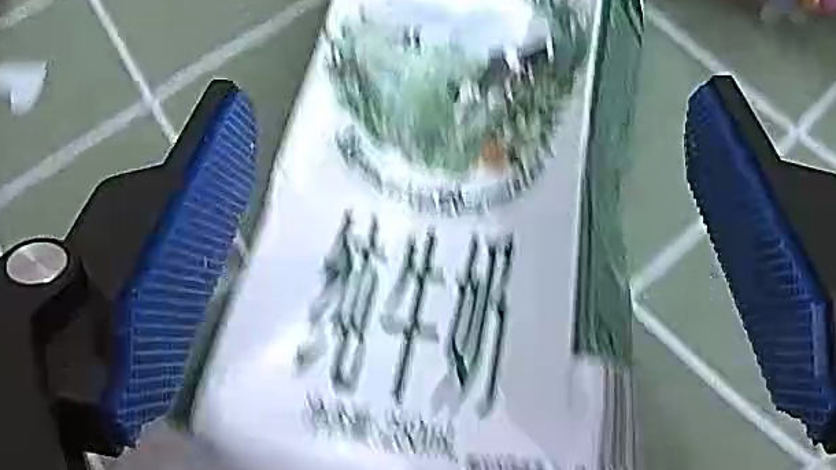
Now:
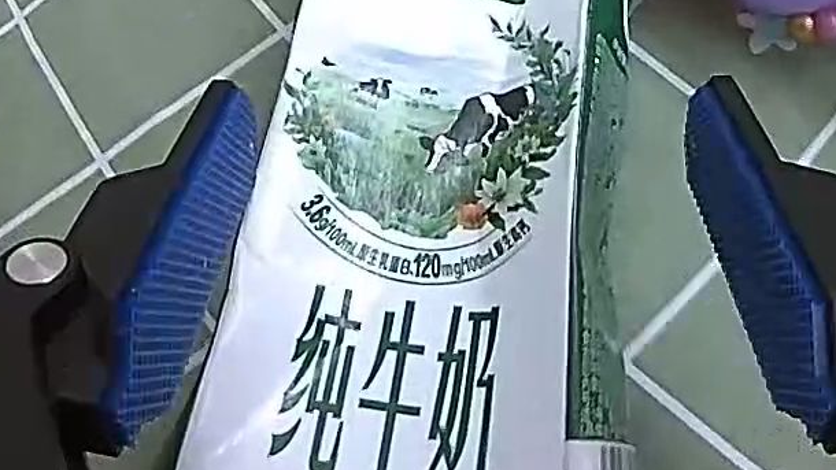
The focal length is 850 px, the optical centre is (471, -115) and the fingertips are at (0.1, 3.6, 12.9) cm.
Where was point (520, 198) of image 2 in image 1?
[538, 142]
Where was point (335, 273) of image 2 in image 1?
[363, 202]
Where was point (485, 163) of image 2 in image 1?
[507, 110]
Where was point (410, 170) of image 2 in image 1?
[437, 113]
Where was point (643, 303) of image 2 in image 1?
[648, 243]
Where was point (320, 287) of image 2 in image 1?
[348, 213]
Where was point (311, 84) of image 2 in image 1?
[349, 35]
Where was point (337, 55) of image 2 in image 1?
[373, 10]
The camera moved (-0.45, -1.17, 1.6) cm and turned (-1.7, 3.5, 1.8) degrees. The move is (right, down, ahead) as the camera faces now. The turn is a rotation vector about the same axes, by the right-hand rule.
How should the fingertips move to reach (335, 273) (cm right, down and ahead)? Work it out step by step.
Match in image 1: (363, 202)
Lens distortion: too large to triangulate
Estimated depth ≈ 12.3 cm
Right of the camera ≈ -2.2 cm
Down from the camera ≈ 6.1 cm
From the fingertips = (right, down, depth) - fingertips = (-2.2, 6.1, 12.3) - (0.1, 3.6, 12.9) = (-2.3, 2.5, -0.6) cm
Between the fingers? no
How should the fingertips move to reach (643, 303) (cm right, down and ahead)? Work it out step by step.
Match in image 1: (648, 243)
Lens distortion: too large to triangulate
Estimated depth ≈ 13.3 cm
Right of the camera ≈ 3.0 cm
Down from the camera ≈ 7.3 cm
From the fingertips = (right, down, depth) - fingertips = (3.0, 7.3, 13.3) - (0.1, 3.6, 12.9) = (2.9, 3.7, 0.4) cm
Between the fingers? no
